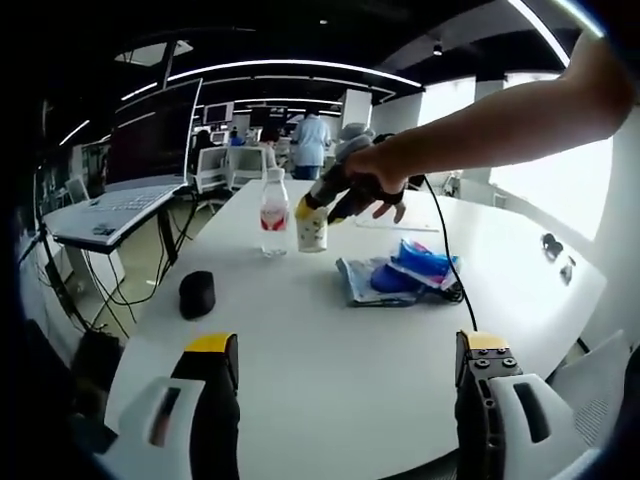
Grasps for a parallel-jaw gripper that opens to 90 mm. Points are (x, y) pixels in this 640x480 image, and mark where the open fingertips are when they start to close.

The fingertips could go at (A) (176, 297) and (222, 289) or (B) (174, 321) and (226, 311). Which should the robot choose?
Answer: A

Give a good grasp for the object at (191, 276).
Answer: [[178, 296], [221, 291]]

